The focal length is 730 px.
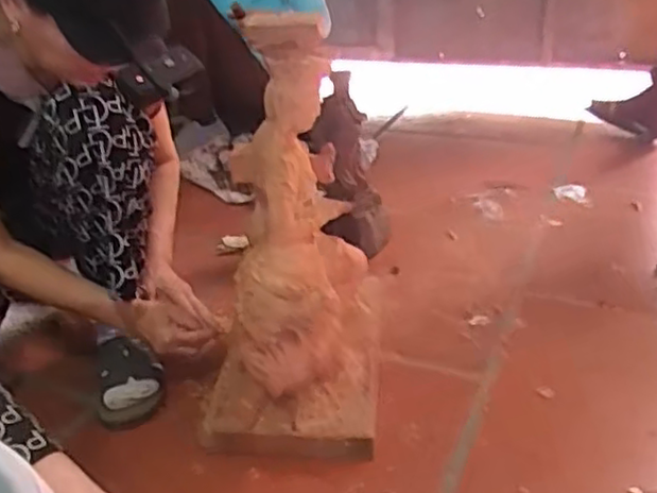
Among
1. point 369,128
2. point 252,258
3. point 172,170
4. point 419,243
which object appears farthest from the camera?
point 369,128

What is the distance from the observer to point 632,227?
4.851 ft

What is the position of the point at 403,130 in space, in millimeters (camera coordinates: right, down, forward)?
(214, -332, 2093)

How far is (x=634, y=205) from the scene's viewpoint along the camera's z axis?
1575mm

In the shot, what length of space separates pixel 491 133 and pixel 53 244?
135.2 centimetres

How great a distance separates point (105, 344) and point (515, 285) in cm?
70.7

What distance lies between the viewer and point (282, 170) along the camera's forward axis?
87.0 centimetres

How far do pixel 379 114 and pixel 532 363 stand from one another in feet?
4.122

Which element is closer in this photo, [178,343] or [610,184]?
[178,343]

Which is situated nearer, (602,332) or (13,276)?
(13,276)

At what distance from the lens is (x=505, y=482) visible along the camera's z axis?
0.907 m

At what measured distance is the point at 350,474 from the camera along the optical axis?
0.900 meters

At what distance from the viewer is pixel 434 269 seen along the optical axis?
1361 millimetres

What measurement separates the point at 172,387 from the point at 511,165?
3.586 feet

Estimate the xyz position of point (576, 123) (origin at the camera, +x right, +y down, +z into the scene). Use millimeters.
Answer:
(693, -343, 2075)

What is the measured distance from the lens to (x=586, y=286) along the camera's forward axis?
1.311 meters

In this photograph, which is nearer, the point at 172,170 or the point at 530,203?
the point at 172,170

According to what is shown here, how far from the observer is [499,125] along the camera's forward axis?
2114 millimetres

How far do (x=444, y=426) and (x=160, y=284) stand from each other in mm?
461

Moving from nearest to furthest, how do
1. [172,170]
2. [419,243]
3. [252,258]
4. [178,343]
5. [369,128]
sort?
[252,258]
[178,343]
[172,170]
[419,243]
[369,128]

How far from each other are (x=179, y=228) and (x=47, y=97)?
62.5cm

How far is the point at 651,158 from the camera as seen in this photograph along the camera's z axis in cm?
182.7

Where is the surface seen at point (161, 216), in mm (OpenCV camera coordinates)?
(-272, -49, 1178)
